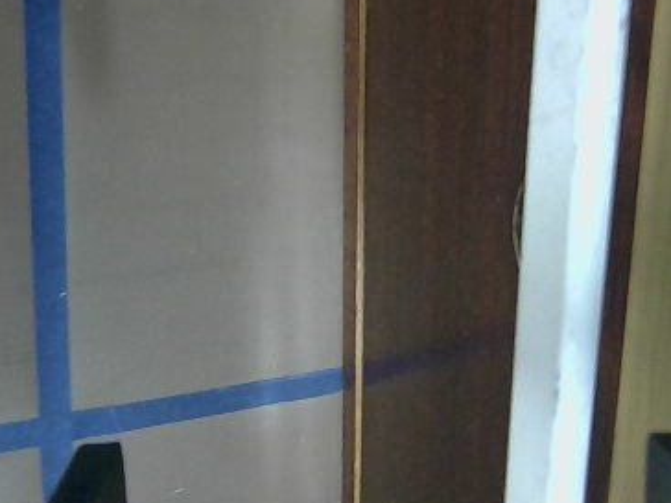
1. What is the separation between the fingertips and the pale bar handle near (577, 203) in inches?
2.5 in
